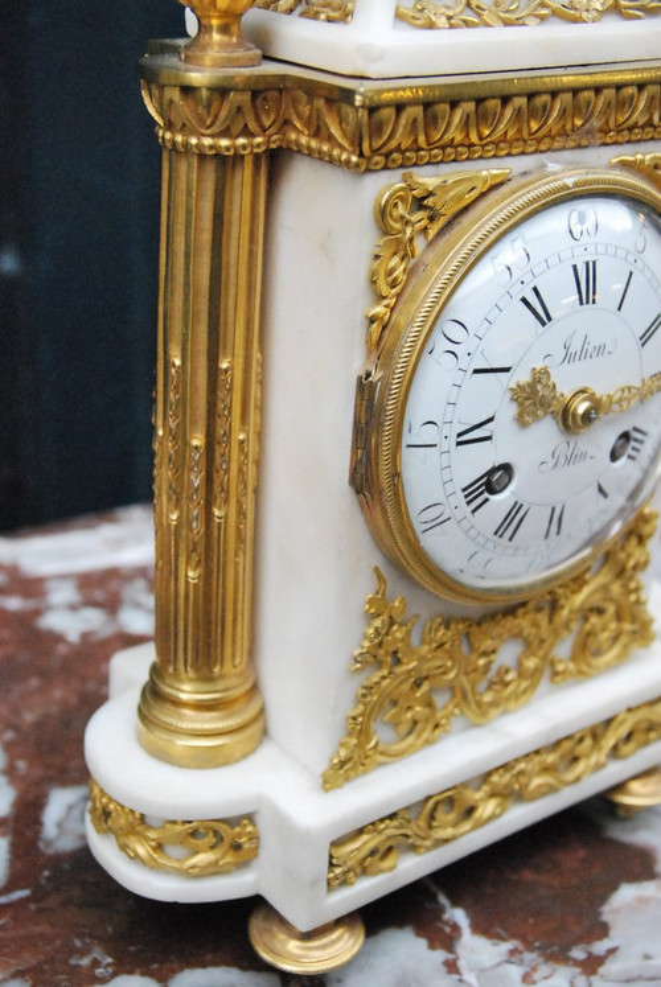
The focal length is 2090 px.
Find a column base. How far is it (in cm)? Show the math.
Pixel: (198, 723)
Edge pixels: (138, 715), (263, 731)
Apparent size = √((263 − 138)² + (731 − 715)²) = 126 px
Physical size ≈ 3.9 cm
Depth = focal length × physical size ÷ apparent size = 2090 × 3.9 ÷ 126 = 64.7 cm
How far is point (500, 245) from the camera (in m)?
0.599
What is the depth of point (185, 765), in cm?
64.2
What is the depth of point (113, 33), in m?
0.886
